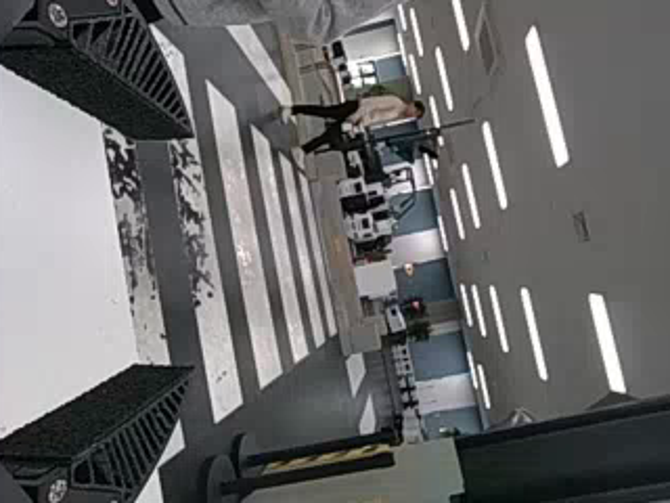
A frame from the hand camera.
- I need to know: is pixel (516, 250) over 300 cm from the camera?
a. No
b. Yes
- b
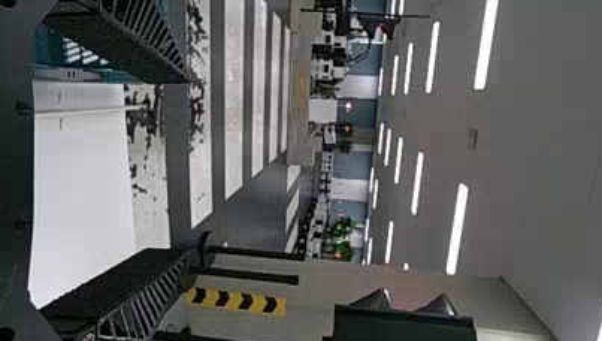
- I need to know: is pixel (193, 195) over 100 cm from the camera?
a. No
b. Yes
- b
